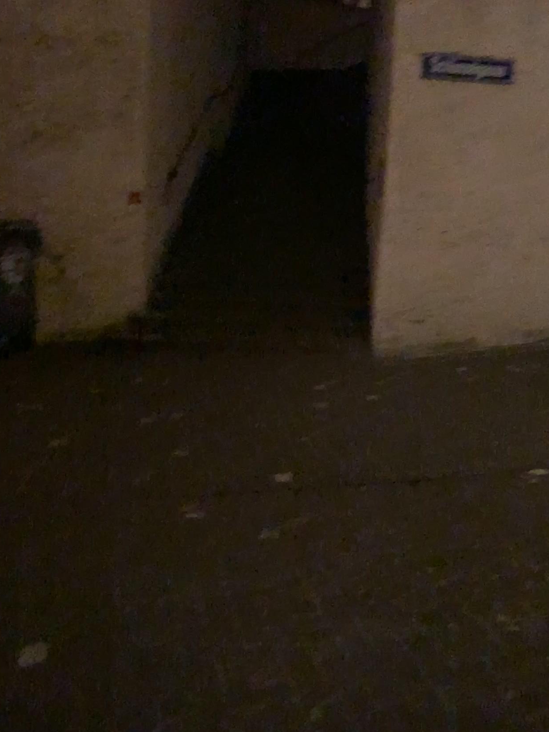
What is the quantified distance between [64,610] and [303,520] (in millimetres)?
1296

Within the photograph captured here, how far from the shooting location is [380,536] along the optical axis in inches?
132

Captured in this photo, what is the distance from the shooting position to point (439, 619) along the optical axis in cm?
264

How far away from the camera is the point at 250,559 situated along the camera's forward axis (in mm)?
3134

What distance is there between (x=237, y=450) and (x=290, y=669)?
236 centimetres

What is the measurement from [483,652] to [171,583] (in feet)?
4.05

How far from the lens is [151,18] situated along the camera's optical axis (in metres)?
2.26

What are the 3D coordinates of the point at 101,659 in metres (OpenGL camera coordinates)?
(-0.58, -0.98, -2.38)

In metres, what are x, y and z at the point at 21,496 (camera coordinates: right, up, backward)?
(-1.38, -0.71, -3.87)

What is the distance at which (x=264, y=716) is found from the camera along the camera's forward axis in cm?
209

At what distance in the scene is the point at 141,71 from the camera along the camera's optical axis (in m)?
2.21

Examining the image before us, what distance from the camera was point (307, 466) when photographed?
4.36 meters

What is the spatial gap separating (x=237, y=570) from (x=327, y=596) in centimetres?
43

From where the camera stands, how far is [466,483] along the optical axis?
401cm

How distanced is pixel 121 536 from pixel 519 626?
71.0 inches

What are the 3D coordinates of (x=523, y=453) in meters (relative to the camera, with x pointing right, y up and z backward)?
(1.55, -0.55, -4.44)

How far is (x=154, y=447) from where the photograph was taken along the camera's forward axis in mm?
4669
